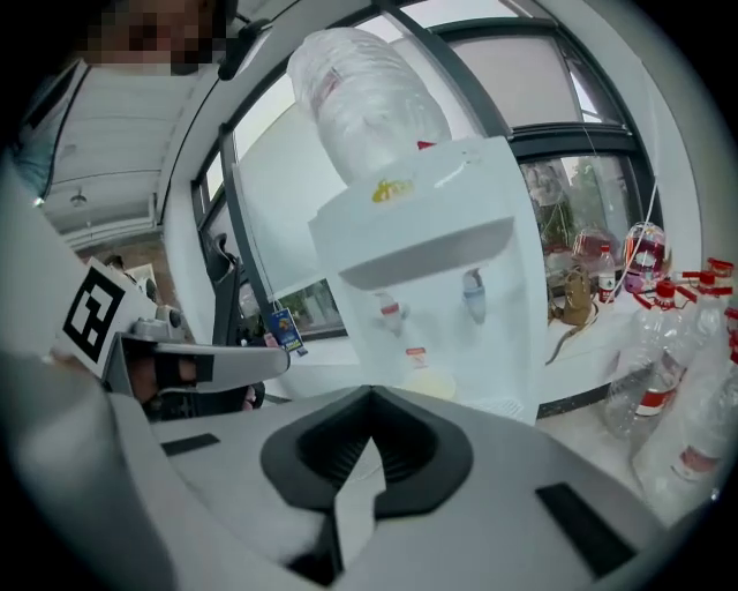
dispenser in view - True
